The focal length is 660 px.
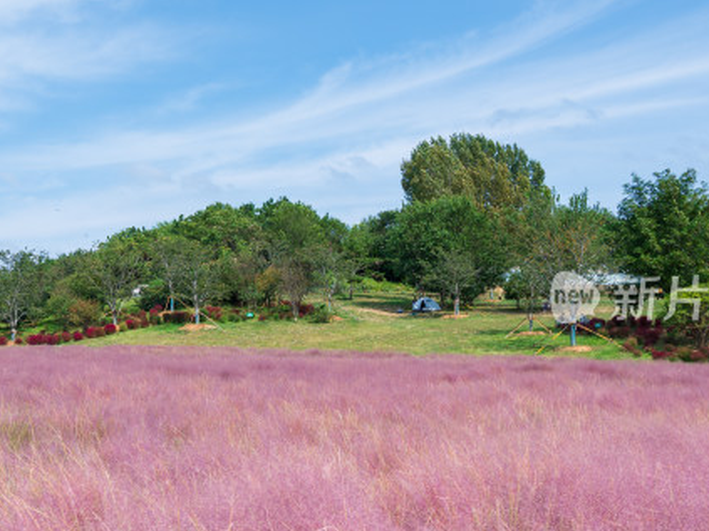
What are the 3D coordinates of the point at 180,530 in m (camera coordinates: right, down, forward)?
(-0.87, 1.32, 3.13)

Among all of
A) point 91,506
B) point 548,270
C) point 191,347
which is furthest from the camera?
point 548,270

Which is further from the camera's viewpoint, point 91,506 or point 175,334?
point 175,334

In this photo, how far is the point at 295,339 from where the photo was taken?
104 ft

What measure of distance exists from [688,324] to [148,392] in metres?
24.0

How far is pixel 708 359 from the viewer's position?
78.1 feet

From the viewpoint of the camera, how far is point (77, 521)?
10.8 feet

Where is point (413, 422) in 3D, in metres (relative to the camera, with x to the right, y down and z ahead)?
(0.56, 1.61, 6.78)

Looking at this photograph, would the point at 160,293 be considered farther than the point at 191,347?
Yes

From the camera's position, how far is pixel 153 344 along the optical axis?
28.1 m

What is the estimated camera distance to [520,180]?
7532cm

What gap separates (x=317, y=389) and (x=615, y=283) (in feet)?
96.6

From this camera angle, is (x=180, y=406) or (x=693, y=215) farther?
(x=693, y=215)

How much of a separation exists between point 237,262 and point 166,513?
1555 inches

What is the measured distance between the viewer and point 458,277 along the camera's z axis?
43.4 m

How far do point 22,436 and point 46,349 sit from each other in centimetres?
1743

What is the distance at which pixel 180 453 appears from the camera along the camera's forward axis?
194 inches

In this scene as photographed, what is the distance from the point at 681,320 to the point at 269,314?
2188 centimetres

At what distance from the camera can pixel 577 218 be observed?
3717 cm

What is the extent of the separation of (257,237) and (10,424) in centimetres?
5799

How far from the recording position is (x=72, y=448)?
16.8ft

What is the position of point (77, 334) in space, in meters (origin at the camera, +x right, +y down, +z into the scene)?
(-14.47, 3.61, 32.51)

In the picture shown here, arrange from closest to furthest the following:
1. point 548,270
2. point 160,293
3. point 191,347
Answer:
point 191,347 → point 548,270 → point 160,293
